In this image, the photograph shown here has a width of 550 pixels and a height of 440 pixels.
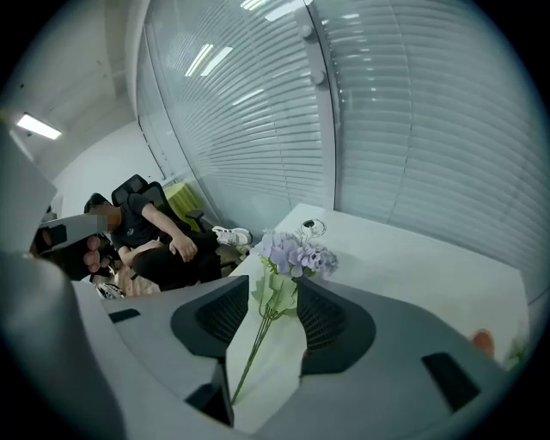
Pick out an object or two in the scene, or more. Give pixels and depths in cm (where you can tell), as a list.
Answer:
- small glass vase [314,228]
- purple flowers [296,253]: 15.9 cm

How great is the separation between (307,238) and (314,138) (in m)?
0.250

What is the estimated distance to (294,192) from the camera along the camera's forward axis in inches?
17.36

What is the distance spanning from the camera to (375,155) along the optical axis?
22.6 centimetres

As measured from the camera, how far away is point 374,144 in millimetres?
215

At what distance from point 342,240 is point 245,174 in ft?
1.529

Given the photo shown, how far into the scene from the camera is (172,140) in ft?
3.005

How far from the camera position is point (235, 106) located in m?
0.353

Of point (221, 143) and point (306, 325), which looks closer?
point (306, 325)

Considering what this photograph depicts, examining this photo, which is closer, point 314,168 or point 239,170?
point 314,168

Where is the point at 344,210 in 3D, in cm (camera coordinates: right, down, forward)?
(20.9, -1.8, 36.2)

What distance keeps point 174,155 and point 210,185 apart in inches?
28.74

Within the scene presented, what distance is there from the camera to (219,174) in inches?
28.27

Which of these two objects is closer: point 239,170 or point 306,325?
point 306,325

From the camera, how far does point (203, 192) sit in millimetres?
1132

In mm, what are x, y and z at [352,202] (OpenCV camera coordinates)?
(218, -40, 329)

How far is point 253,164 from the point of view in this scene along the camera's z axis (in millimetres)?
485

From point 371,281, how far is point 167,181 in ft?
8.824
